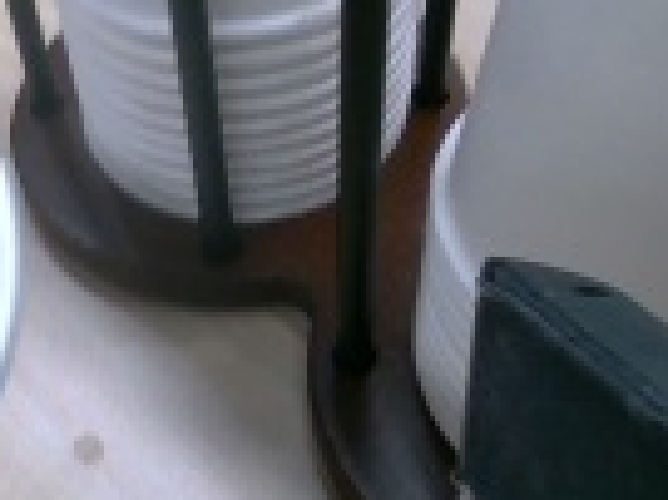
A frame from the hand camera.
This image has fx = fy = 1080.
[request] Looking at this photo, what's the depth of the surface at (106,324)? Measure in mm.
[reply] 230
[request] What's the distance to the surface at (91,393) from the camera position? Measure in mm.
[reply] 220
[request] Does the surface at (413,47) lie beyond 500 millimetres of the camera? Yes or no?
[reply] no
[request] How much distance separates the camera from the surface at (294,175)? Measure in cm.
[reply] 22.7
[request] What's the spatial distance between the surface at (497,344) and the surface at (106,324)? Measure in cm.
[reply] 15.5
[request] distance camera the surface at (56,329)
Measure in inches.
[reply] 9.0
